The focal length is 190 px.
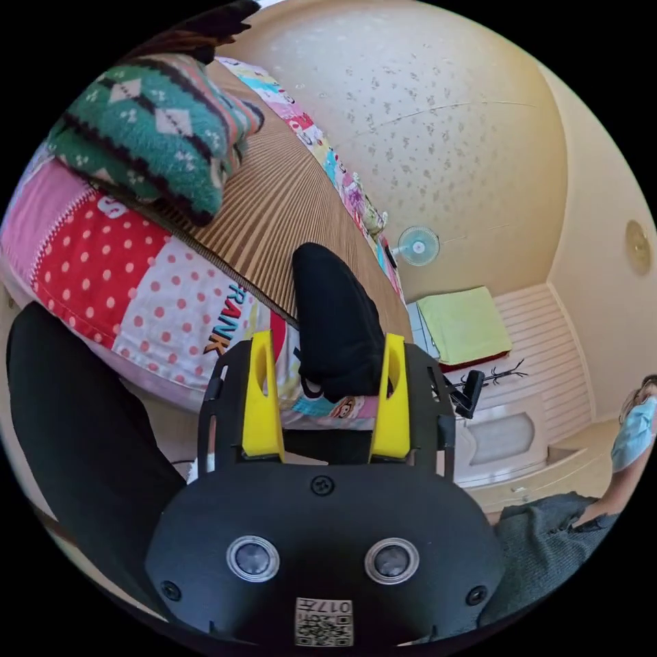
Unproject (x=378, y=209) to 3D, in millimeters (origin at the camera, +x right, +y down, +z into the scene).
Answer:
(385, -1036, 1354)

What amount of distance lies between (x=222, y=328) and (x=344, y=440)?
1.541 feet

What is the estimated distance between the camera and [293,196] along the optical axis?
0.35m

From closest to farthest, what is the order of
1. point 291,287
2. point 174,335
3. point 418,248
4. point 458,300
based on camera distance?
point 174,335 < point 291,287 < point 418,248 < point 458,300

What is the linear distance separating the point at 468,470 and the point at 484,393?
885 mm

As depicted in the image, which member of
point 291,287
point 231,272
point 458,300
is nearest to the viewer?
point 231,272

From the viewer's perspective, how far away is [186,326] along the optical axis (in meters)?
0.13

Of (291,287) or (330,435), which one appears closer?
(291,287)

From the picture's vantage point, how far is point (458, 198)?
3.760ft

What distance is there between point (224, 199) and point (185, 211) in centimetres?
9.6

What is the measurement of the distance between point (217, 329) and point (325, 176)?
799 mm

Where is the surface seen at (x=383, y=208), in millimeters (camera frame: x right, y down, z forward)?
(424, -1042, 1347)

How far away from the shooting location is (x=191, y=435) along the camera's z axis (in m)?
0.53

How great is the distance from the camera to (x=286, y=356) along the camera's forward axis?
22.5 cm

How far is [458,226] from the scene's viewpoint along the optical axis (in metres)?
1.38

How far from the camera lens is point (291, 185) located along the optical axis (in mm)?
356

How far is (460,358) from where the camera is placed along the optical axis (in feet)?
5.85

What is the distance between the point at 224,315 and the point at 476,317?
8.090 ft

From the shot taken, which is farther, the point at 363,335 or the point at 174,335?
the point at 363,335

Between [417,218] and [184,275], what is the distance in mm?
1805

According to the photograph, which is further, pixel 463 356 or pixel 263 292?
pixel 463 356

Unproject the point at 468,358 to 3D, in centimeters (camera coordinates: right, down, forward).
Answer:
(146.0, 23.9, 175.2)

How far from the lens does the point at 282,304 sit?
0.24m
